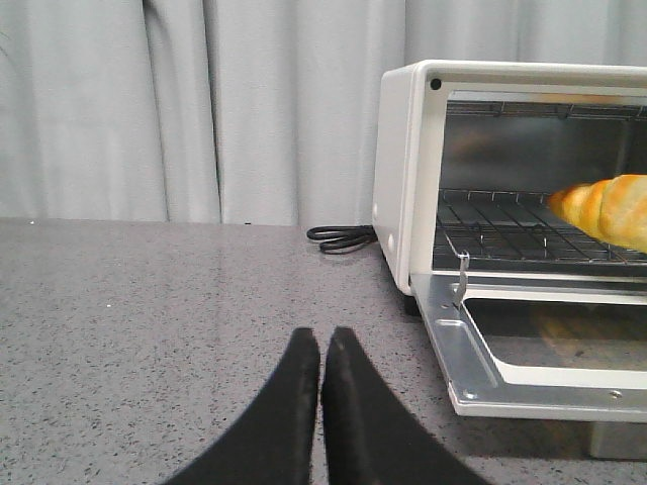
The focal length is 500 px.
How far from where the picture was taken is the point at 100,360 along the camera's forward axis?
34.0 centimetres

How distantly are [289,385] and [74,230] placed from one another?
0.622 meters

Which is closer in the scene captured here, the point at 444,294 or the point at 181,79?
the point at 444,294

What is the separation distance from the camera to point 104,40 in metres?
0.627

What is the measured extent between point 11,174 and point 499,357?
2.110 feet

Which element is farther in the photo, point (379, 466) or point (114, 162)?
point (114, 162)

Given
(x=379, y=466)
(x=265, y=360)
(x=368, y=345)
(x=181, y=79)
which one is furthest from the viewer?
(x=181, y=79)

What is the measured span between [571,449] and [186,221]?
54.1 centimetres

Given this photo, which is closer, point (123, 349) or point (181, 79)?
point (123, 349)

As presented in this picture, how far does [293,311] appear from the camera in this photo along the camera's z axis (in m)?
0.421

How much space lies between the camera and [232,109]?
643 mm

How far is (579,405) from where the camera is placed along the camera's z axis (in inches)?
9.69

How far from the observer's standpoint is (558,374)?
0.273 metres

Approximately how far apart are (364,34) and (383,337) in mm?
405

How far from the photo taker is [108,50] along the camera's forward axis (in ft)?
2.063

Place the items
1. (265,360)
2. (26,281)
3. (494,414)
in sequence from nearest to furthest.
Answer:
(494,414) < (265,360) < (26,281)

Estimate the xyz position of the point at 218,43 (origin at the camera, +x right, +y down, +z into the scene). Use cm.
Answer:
(-13.1, -22.2, 62.4)

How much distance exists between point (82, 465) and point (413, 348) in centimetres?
22.2

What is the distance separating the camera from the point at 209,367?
33.5 cm

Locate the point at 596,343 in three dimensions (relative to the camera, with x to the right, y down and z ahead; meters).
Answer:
(0.206, 0.092, 0.381)

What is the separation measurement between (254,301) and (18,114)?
449 millimetres

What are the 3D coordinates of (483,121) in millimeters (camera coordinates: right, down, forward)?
(178, -112, 560)

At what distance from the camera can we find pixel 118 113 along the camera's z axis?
64.7 cm
